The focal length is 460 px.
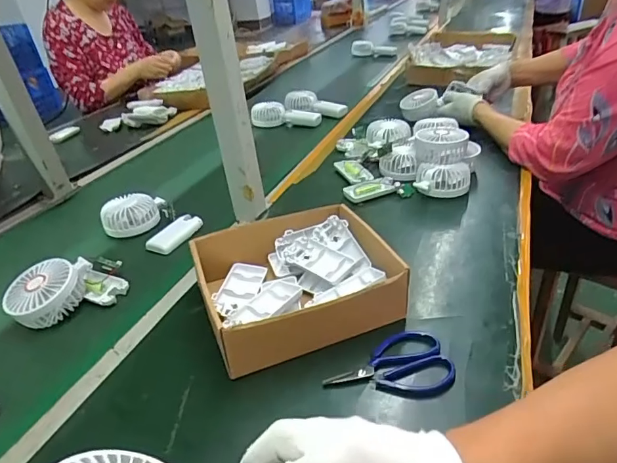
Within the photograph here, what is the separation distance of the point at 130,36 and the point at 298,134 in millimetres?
844

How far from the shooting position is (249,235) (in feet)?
1.936

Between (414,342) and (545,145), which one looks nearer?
(414,342)

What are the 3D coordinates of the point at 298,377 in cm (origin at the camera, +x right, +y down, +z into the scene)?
(-0.9, 14.9, 46.6)

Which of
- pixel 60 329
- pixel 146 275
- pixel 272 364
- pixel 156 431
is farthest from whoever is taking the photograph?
pixel 146 275

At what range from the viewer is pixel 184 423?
0.424m

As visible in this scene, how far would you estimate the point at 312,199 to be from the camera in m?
0.813

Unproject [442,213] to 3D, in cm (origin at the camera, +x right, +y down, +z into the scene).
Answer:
(21.4, -2.9, 72.5)

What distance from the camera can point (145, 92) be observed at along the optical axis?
1.290 meters

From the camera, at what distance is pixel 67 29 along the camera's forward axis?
4.642 ft

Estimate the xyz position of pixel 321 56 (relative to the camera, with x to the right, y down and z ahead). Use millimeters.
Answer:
(58, -752, 1983)

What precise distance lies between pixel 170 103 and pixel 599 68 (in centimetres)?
106.0

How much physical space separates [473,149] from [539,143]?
0.111 meters

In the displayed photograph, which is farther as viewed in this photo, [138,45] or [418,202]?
[138,45]

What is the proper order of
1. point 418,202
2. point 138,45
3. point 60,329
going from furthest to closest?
1. point 138,45
2. point 418,202
3. point 60,329

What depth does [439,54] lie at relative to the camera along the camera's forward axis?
145.4cm

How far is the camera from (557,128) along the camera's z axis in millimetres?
741

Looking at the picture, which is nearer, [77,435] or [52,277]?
[77,435]

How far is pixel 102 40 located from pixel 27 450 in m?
1.394

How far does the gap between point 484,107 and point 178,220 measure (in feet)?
2.206

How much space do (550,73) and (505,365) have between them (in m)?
0.901

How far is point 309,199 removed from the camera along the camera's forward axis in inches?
32.05

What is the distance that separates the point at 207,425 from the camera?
16.64 inches
